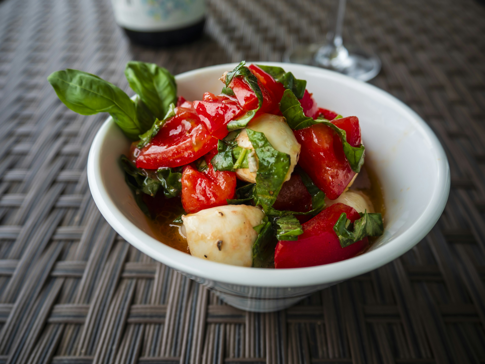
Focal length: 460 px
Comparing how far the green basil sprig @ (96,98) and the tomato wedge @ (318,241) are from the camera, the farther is the green basil sprig.
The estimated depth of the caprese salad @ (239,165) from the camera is 6.9in.
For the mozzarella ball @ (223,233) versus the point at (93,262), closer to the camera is the mozzarella ball @ (223,233).
